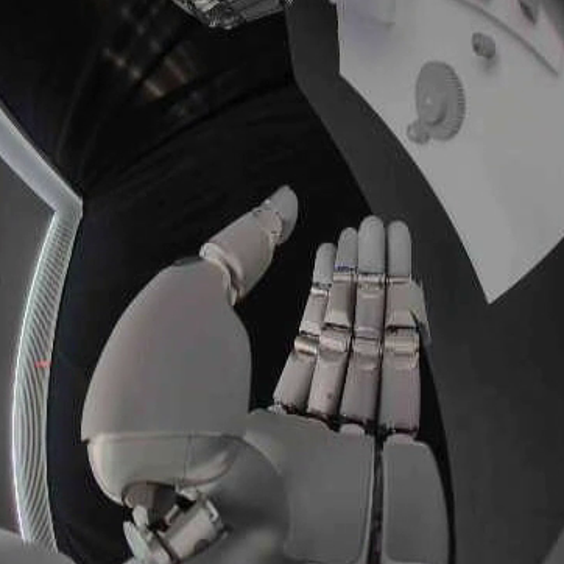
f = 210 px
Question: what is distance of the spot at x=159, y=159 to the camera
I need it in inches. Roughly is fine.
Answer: 49 in

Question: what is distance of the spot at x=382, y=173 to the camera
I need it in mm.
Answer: 334 mm

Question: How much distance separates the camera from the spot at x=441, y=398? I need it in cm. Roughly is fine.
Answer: 27 cm

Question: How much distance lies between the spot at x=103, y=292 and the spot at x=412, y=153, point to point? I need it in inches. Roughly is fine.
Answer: 57 in

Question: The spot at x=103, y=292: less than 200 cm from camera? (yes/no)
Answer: Yes

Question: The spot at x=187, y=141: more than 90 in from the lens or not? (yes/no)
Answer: No

